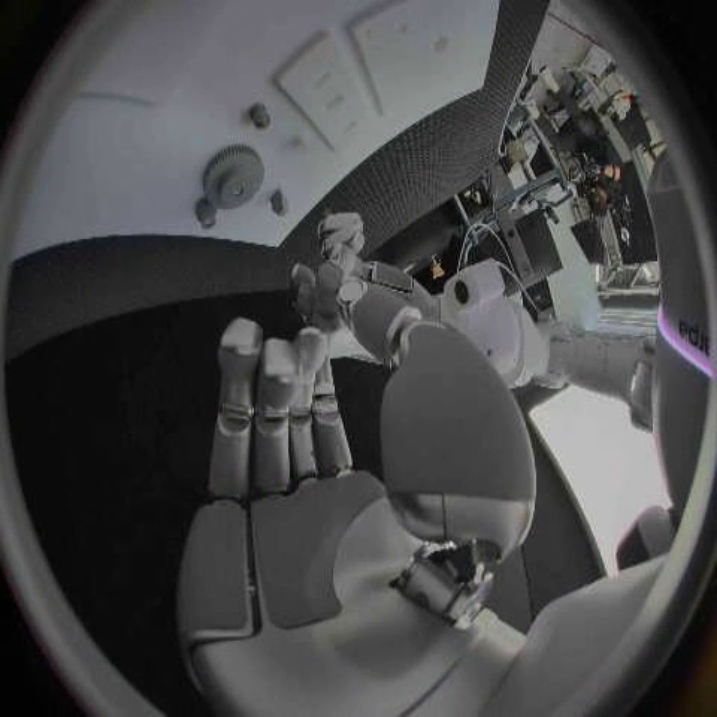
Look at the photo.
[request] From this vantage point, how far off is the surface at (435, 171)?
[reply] 13 inches
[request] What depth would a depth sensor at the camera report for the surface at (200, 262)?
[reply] 9 inches
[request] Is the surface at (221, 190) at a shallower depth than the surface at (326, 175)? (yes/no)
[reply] Yes
